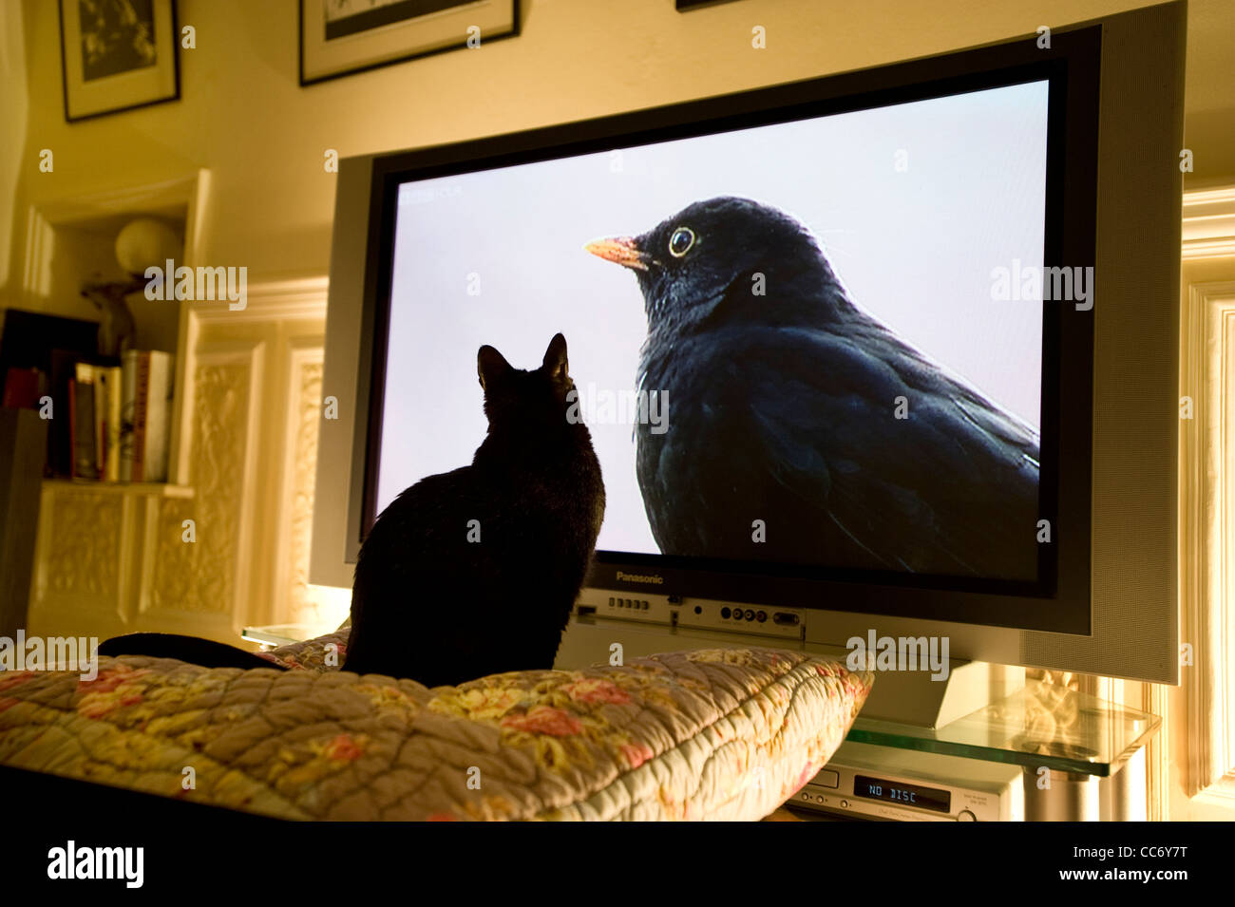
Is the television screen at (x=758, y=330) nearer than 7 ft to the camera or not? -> Yes.
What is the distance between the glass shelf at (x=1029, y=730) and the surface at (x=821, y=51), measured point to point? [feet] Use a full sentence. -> The distance separating the glass shelf at (x=1029, y=730) and the surface at (x=821, y=51) is roughly 3.2 ft.
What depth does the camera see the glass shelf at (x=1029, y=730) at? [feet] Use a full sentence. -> From the lens, the glass shelf at (x=1029, y=730) is about 3.5 ft away.
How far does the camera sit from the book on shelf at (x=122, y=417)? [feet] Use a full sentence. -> From where the picture was taken, the book on shelf at (x=122, y=417) is about 7.2 ft away.
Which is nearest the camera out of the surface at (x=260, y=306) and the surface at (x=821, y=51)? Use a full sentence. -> Between the surface at (x=260, y=306) and the surface at (x=821, y=51), the lens is nearest to the surface at (x=821, y=51).
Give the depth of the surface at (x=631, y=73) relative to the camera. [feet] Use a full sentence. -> The surface at (x=631, y=73) appears at a camera distance of 5.7 ft.
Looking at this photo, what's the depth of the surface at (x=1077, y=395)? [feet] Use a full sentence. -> In camera coordinates, the surface at (x=1077, y=395) has a depth of 3.6 ft.
